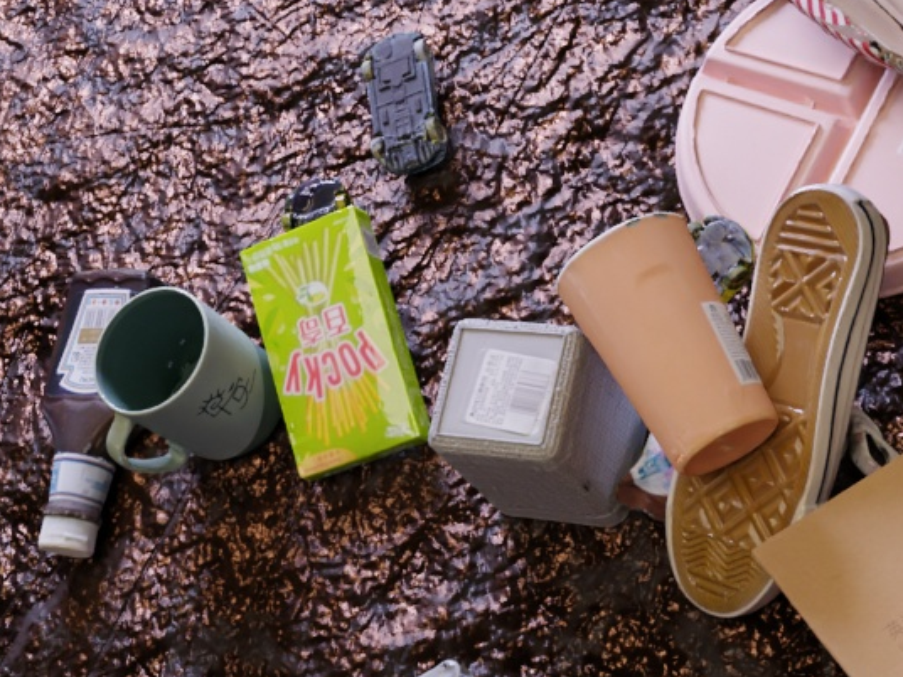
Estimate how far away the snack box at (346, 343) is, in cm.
97.8
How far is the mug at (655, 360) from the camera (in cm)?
80.3
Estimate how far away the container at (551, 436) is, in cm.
87.9
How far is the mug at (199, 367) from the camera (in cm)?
97.8
